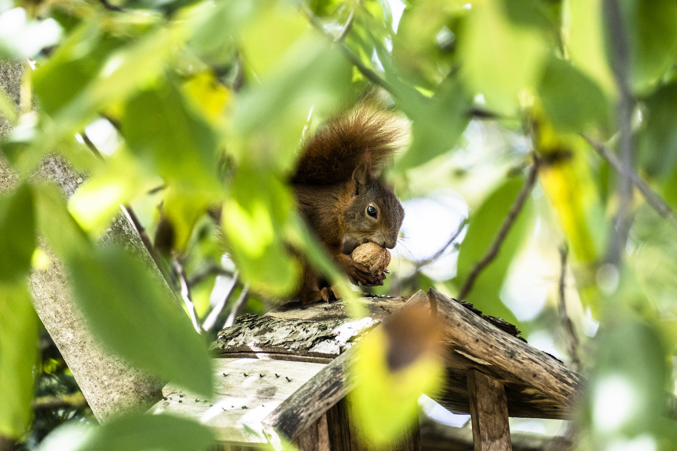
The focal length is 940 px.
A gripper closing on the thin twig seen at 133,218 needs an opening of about 0.8cm.
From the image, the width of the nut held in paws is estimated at 3.6cm.
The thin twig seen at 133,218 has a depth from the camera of 86.6cm.
